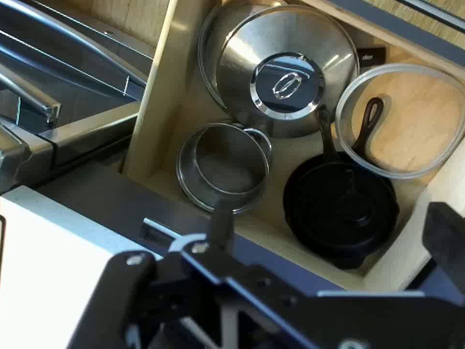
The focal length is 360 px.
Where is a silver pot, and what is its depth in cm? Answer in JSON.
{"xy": [223, 158], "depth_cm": 87.8}
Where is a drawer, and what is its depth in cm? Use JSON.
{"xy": [458, 176], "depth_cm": 68.9}
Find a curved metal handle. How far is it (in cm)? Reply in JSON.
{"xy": [447, 18], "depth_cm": 49.4}
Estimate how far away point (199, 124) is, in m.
0.864
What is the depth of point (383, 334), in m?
0.083
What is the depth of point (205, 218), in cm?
62.1
